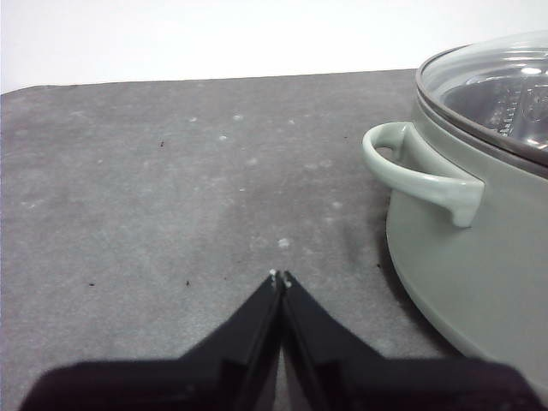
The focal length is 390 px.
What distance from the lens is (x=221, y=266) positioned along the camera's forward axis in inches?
11.98

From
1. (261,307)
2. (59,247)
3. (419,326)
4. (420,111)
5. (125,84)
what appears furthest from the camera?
(125,84)

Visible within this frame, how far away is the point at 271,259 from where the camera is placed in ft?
1.02

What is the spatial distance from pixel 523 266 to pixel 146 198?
0.33m

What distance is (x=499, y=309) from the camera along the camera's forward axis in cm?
18.1

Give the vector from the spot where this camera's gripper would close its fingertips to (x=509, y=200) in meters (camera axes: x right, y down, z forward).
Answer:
(0.095, -0.029, 0.029)

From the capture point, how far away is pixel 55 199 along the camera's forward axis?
0.39 meters

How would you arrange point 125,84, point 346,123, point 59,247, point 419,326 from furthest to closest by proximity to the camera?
point 125,84, point 346,123, point 59,247, point 419,326

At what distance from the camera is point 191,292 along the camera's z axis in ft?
0.93

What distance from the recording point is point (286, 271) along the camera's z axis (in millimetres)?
298

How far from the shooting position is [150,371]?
5.5 centimetres

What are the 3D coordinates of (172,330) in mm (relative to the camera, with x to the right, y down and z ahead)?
(-71, 82, 256)

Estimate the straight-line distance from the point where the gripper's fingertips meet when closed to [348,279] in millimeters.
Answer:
166

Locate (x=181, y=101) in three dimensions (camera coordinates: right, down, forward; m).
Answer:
(-0.158, -0.167, 0.620)

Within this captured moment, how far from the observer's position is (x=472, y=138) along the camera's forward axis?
0.17m

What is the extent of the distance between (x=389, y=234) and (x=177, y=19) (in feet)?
1.88

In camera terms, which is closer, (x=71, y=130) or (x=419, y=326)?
(x=419, y=326)

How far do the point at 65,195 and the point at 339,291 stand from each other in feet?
0.98

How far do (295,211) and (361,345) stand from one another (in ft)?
0.92

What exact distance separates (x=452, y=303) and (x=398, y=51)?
63.1 centimetres

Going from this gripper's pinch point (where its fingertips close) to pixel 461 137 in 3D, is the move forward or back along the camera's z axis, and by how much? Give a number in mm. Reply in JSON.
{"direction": "forward", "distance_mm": 44}

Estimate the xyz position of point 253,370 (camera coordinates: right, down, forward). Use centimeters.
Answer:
(-0.6, 3.4, 8.1)

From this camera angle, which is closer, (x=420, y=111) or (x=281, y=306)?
(x=281, y=306)

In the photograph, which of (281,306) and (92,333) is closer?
(281,306)

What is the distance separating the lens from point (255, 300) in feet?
0.35

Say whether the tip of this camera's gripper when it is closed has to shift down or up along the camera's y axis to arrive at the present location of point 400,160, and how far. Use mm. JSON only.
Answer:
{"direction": "up", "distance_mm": 53}

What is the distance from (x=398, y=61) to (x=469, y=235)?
635 millimetres
